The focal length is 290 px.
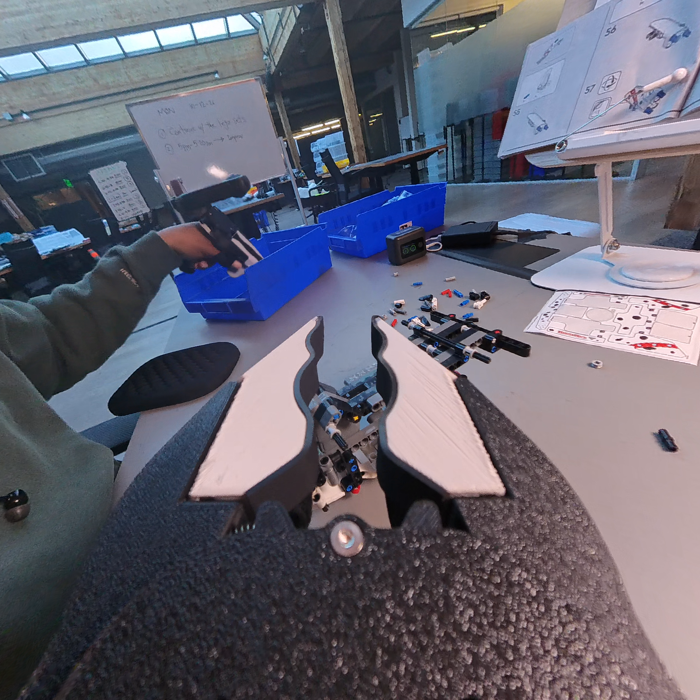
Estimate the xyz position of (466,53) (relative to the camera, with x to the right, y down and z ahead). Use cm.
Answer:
(164.6, -419.6, 415.0)

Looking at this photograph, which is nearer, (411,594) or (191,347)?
(411,594)

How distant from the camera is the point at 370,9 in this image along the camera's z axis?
4.887m

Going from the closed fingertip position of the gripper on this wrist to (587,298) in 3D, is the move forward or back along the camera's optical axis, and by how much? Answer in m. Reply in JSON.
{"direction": "forward", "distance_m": 0.197}

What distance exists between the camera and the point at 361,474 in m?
0.212

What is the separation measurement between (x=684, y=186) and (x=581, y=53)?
235.3 cm

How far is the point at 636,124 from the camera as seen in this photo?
0.949 ft

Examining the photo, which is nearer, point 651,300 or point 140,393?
point 651,300

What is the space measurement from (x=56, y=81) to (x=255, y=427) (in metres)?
7.891

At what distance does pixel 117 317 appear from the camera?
456 mm

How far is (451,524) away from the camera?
2.51 inches

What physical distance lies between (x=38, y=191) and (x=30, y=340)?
23.779 ft

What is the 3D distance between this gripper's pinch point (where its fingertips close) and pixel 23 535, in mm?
277

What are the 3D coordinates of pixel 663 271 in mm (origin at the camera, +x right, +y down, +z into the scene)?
(373, -93, 350)

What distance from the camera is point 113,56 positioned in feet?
15.953

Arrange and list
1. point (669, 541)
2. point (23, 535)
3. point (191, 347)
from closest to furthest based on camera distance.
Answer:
point (669, 541), point (23, 535), point (191, 347)

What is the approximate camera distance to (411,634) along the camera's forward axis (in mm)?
41

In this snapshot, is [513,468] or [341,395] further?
[341,395]

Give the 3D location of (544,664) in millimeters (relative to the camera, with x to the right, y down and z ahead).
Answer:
(26, 42, 39)

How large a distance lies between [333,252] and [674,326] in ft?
2.314

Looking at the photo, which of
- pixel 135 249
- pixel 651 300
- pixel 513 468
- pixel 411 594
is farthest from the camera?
pixel 135 249

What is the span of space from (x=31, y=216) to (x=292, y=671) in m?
7.503

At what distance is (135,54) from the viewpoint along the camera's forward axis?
4951 millimetres

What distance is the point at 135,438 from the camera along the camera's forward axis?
0.354 m

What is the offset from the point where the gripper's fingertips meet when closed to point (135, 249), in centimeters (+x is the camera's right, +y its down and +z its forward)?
(-34.0, -14.5, 31.3)

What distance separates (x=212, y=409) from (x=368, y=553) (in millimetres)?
57

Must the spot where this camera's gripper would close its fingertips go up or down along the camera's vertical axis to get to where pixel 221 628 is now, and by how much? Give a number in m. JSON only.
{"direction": "down", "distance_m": 0.054}
